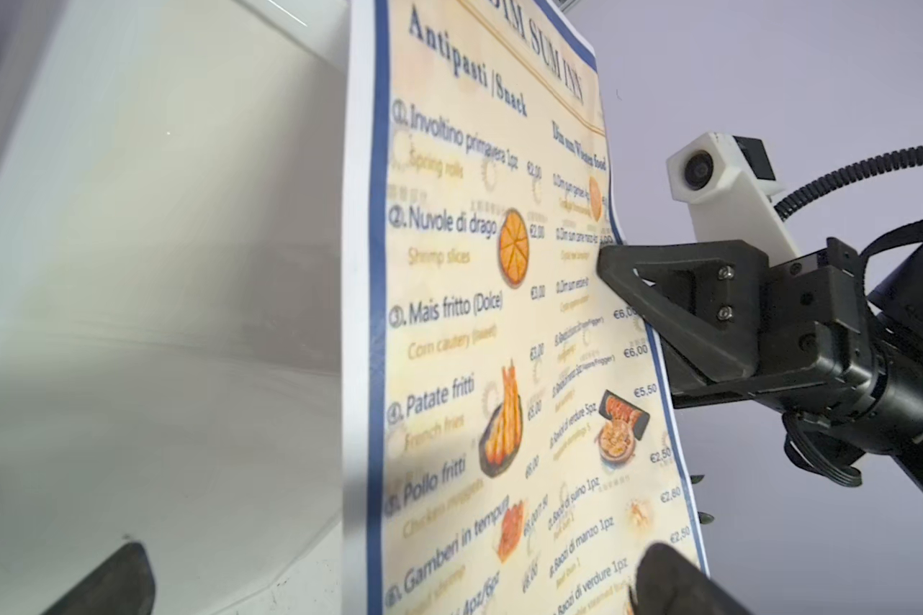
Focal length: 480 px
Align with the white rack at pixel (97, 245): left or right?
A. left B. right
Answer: A
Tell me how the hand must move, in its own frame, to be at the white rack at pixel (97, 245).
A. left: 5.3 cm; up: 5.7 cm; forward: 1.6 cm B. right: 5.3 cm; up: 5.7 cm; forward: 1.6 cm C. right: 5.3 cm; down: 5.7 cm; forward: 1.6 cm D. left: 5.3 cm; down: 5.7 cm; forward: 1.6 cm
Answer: A
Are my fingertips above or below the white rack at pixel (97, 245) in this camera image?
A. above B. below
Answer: B
